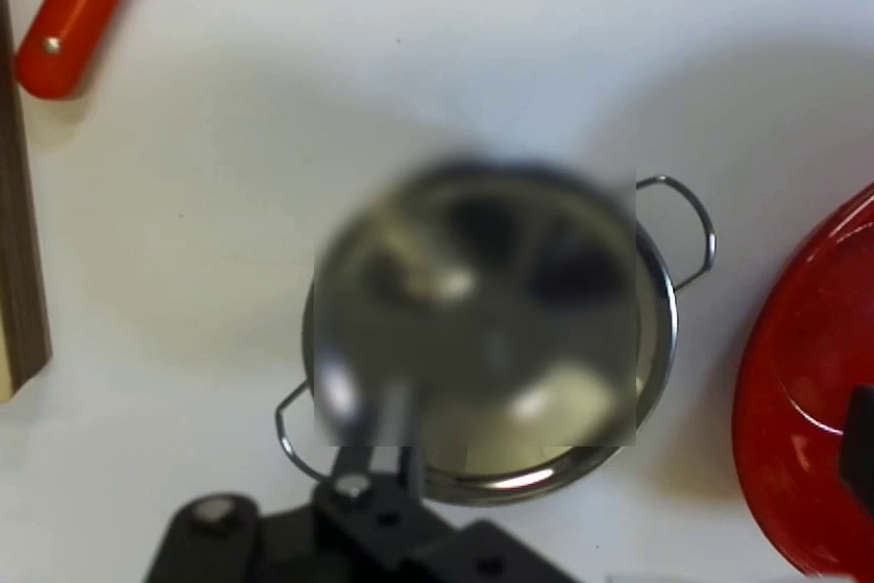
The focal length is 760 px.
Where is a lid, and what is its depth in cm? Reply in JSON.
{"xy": [492, 314], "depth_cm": 20.3}
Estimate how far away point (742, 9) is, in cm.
24.7
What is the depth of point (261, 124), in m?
0.248
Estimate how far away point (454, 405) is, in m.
0.210
